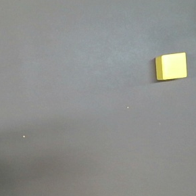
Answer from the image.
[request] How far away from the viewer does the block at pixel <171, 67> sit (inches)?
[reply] 20.9 inches
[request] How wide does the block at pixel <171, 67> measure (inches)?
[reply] 2.4 inches
